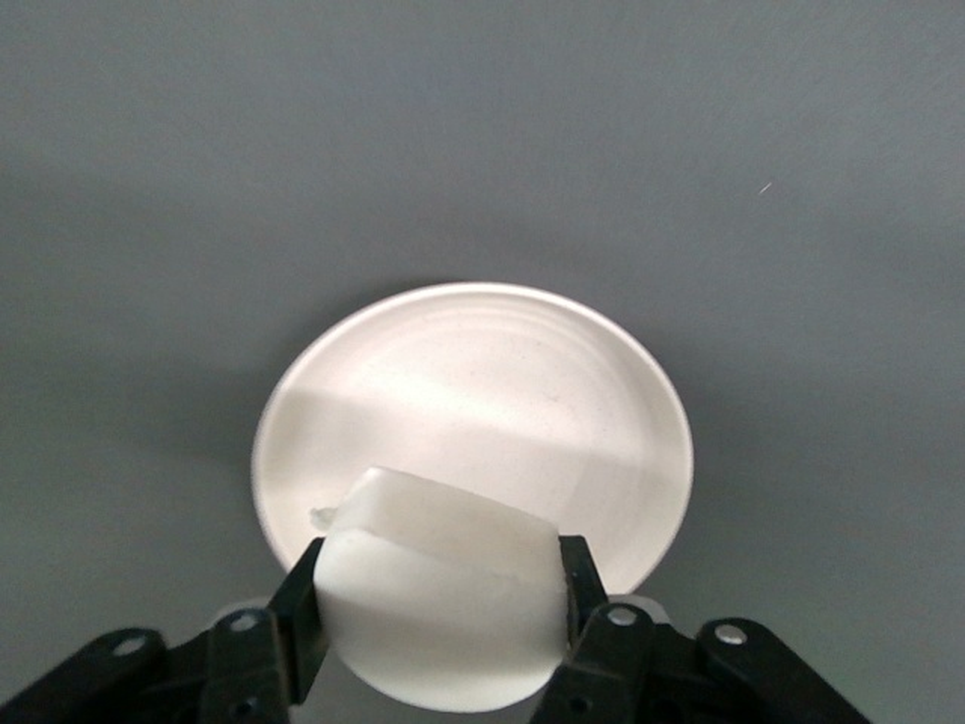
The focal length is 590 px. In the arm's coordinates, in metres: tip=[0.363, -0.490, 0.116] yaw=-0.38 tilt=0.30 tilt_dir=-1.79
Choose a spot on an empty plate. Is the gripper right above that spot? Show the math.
Empty plate: pixel (499, 391)
Spot straight below the gripper: (450, 589)
Gap right in the picture ~ 0.023 m
Gap up in the picture ~ 0.008 m
Picture right, in the arm's axes = (cos(yaw), sin(yaw)) = (cos(-0.38), sin(-0.38)) = (0.929, -0.371)
Picture up, in the arm's axes = (-sin(yaw), cos(yaw)) = (0.371, 0.929)
Move = gap right * picture right + gap up * picture up = 0.023 * (0.929, -0.371) + 0.008 * (0.371, 0.929) = (0.024, -0.001) m
Target = tip + move = (0.363, -0.490) + (0.024, -0.001) = (0.387, -0.491) m
Distance to move = sqrt(0.024**2 + (-0.001)**2) = 0.024 m
Lined up (within 0.02 m)? 0.024 >= 0.02, so no
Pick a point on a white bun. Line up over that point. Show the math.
White bun: pixel (431, 558)
Spot straight below the gripper: (450, 589)
Gap right in the picture ~ -0.002 m
Gap up in the picture ~ 0.036 m
Picture right, in the arm's axes = (cos(yaw), sin(yaw)) = (cos(-0.38), sin(-0.38)) = (0.929, -0.371)
Picture up, in the arm's axes = (-sin(yaw), cos(yaw)) = (0.371, 0.929)
Move = gap right * picture right + gap up * picture up = -0.002 * (0.929, -0.371) + 0.036 * (0.371, 0.929) = (0.011, 0.034) m
Target = tip + move = (0.363, -0.490) + (0.011, 0.034) = (0.374, -0.456) m
Distance to move = sqrt(0.011**2 + 0.034**2) = 0.036 m
Already lined up (within 0.02 m)? 0.036 >= 0.02, so no
